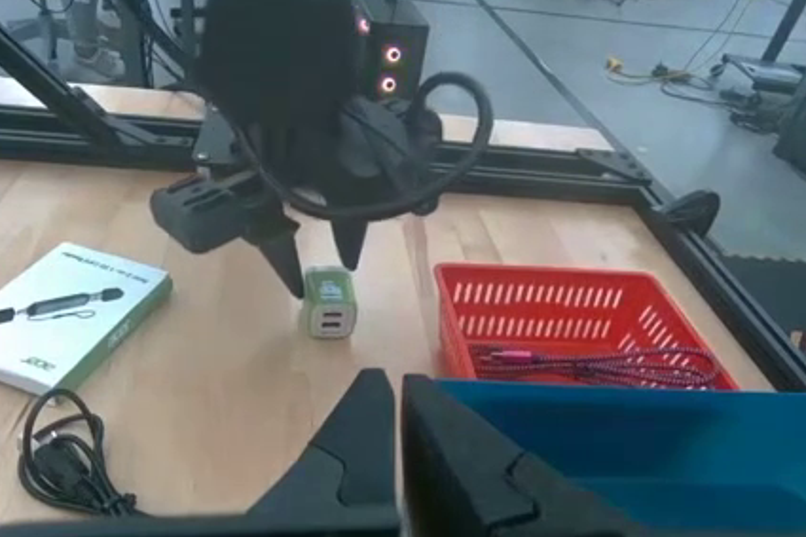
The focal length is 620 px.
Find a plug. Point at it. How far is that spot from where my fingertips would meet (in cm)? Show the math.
Where the fingertips would meet: at (410, 419), depth ≈ 10.9 cm
Plug: at (327, 302), depth ≈ 40.2 cm
Ahead = object depth - fingertip depth = 40.2 - 10.9 = 29.3 cm
Right of the fingertips ≈ -2.6 cm
Down from the fingertips ≈ -2.6 cm
Distance = sqrt(ahead^2 + right^2 + down^2) = sqrt(29.3^2 + (-2.6)^2 + (-2.6)^2) = 29.5 cm
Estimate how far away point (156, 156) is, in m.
0.554
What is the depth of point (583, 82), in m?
3.751
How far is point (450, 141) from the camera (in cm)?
63.4
